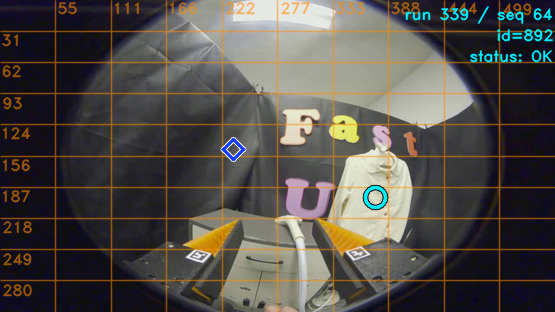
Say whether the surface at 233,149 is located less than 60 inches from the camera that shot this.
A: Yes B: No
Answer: A
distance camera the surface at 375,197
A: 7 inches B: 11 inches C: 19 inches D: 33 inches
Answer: C
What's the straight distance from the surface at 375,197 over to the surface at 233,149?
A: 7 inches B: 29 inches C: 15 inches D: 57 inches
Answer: B
